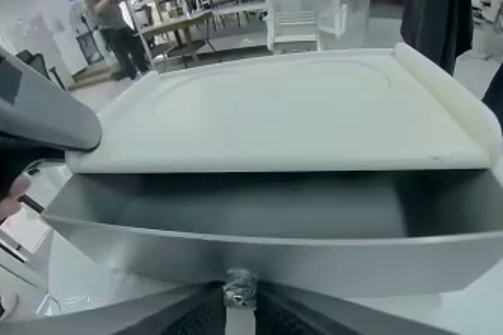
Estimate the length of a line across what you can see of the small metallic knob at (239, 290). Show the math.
Actual span ≈ 1.5 cm
Edge pixels: (239, 269), (239, 307)
Span in pixels = 307 - 269 = 38 px
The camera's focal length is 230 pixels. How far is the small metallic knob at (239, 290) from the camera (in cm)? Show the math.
Depth = focal length * actual span / span in pixels = 230 * 1.5 / 38 = 9.1 cm
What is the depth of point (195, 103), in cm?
15.3
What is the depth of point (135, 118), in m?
0.159
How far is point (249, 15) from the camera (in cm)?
345.7
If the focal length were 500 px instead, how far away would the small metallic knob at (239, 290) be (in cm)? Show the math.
Depth = focal length * actual span / span in pixels = 500 * 1.5 / 38 = 19.7 cm
